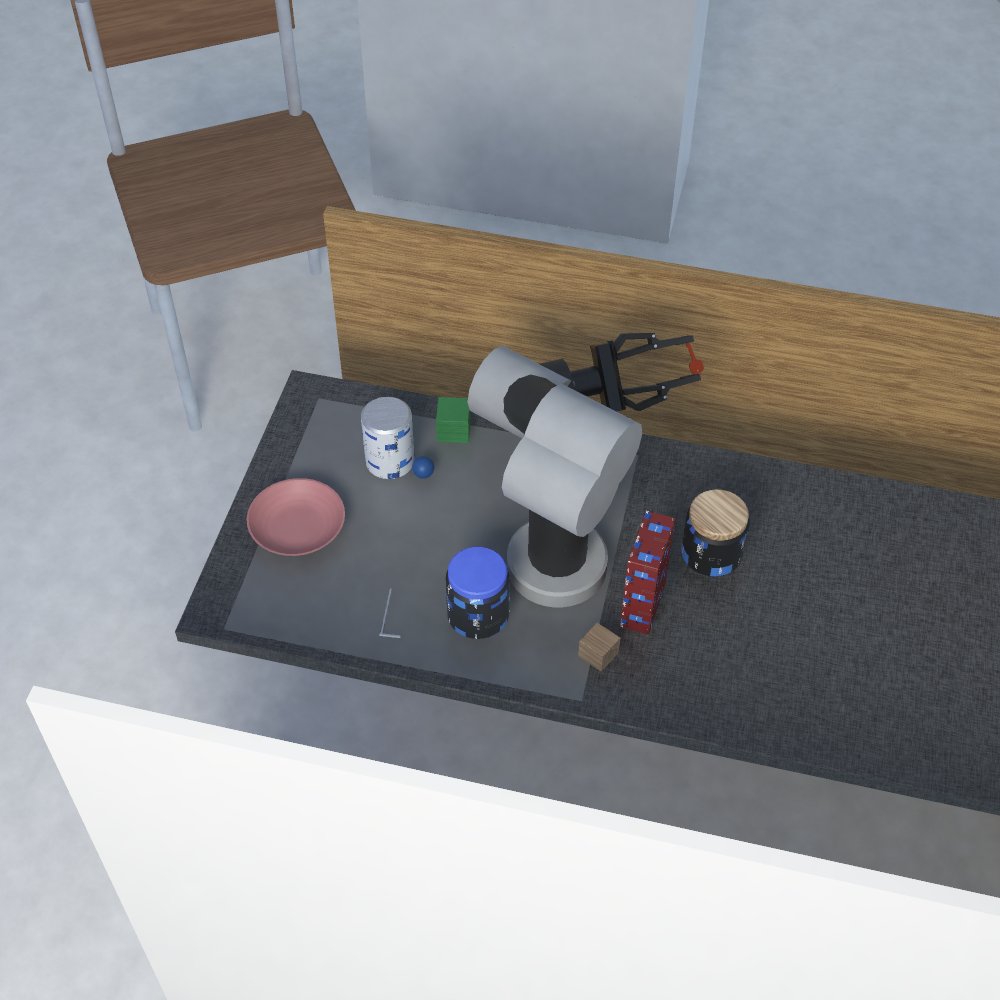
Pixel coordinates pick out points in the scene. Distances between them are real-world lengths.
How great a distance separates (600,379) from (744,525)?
30.8 centimetres

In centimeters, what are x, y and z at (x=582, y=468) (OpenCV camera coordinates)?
(10.7, -4.1, 195.6)

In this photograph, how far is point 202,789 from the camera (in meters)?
1.77

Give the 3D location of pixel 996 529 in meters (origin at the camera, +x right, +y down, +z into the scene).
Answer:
(0.727, 0.043, 2.215)

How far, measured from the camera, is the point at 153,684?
2.88 meters

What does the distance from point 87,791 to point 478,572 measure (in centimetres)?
57.0

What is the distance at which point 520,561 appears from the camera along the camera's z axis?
2.13 m

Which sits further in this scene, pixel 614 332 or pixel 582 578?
pixel 614 332

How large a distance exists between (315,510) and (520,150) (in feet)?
5.18

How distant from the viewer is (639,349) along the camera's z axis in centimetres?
222.3

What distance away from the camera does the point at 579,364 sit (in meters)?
2.58

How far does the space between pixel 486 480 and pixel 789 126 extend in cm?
205.6

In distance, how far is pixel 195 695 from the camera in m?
2.87

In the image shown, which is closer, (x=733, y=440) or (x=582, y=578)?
(x=582, y=578)

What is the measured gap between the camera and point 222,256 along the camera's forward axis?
115.95 inches

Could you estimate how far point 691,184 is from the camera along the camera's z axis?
3.78 m

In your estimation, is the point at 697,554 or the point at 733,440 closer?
the point at 697,554
